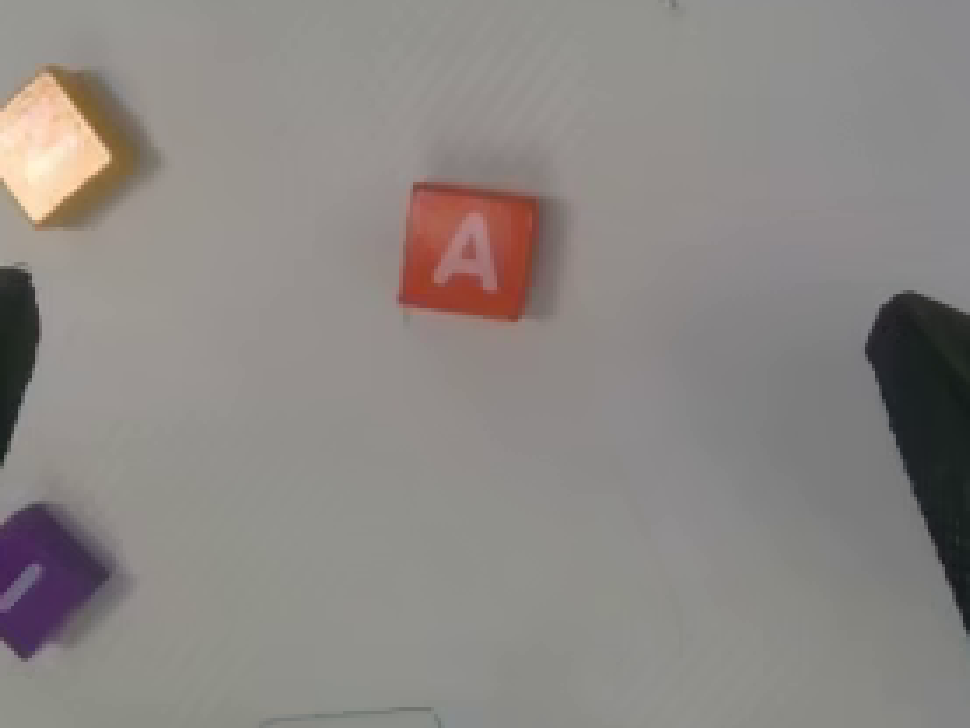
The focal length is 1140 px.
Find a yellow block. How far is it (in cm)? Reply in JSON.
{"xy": [57, 162], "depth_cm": 28.6}
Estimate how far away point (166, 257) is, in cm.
30.2
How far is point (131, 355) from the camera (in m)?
0.307
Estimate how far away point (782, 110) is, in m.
0.271
